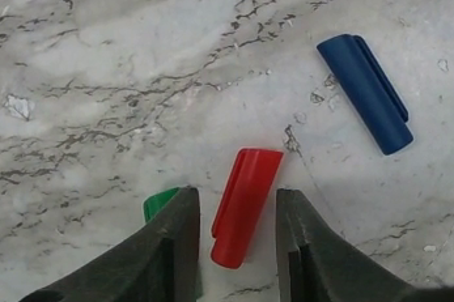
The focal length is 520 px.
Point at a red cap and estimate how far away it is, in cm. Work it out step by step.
Location: (251, 175)
Endpoints: (219, 263), (262, 149)
Size in the image = √((262 − 219)² + (263 − 149)²) = 122 px
Actual size ≈ 4.1 cm
Distance from the camera = focal length × actual size ÷ size in the image = 520 × 4.1 ÷ 122 = 17.5 cm
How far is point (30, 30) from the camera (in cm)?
18.4
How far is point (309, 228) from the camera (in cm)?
10.9
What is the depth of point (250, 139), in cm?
17.6
